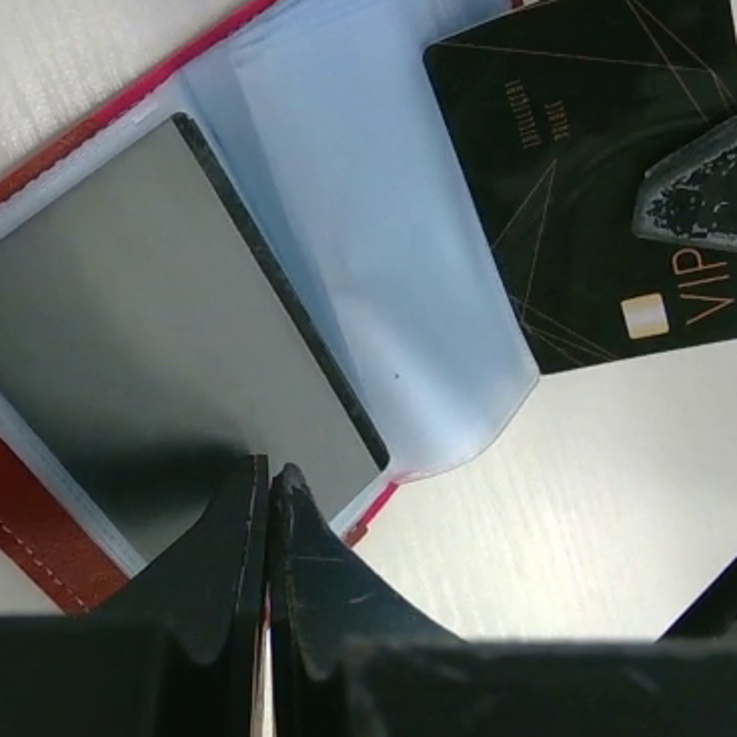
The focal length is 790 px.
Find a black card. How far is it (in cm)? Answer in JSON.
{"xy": [567, 93], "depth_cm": 15.3}
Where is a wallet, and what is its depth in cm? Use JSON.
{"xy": [239, 263], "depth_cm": 14.2}
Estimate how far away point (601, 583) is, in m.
0.236
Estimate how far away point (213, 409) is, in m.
0.144
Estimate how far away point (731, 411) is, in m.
0.259
